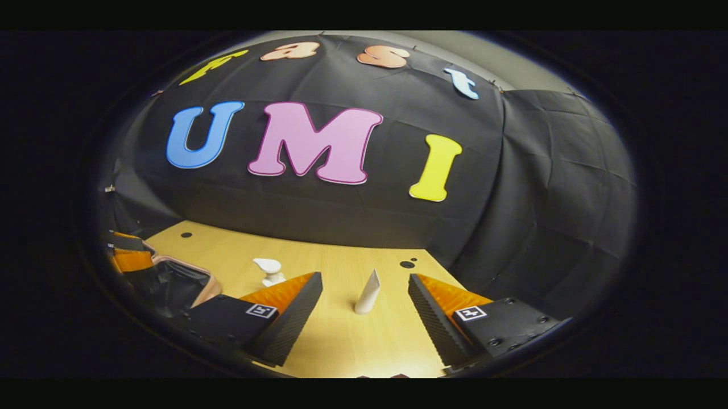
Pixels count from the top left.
Query: Distance from camera: which is greater, the spot at column 289, row 149 or the spot at column 447, row 205?
Result: The spot at column 447, row 205
Query: From the camera, how far is the spot at column 439, row 101 in millimeters? No need to be exact.
Result: 439 mm
Query: Check the photo: how much farther is the spot at column 275, row 129 than the spot at column 453, row 296 in millimeters? No need to be exact.
Result: 297 mm
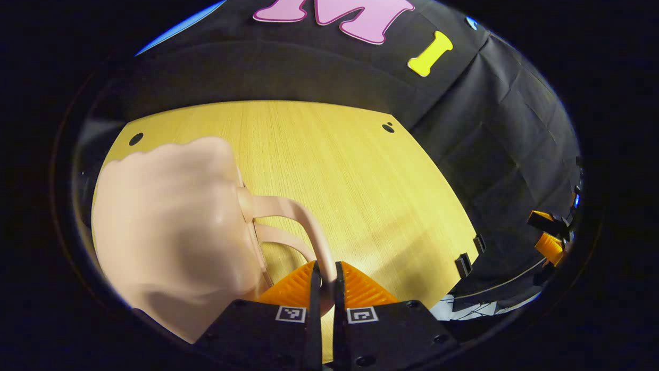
Query: Distance from camera: which is greater, the spot at column 358, row 161 or the spot at column 263, row 166?
Result: The spot at column 358, row 161
Query: From the camera, how far is the spot at column 344, row 270 in millimeters? No need to be exact.
Result: 119 mm
